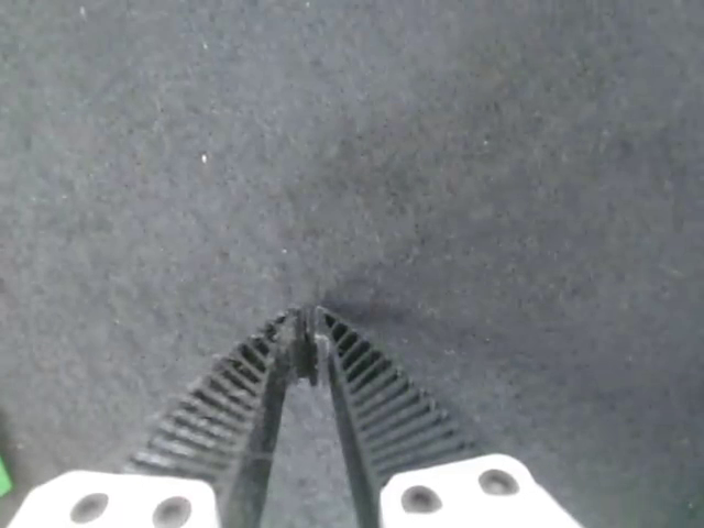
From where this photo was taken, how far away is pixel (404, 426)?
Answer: The depth is 90 millimeters.
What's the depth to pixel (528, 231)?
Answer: Somewhere near 123 millimeters.
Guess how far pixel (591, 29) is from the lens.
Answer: Close to 116 millimeters.
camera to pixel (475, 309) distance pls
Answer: About 126 millimeters.
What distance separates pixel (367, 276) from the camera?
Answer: I'd say 128 millimeters.
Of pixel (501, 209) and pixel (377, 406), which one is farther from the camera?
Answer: Probably pixel (501, 209).
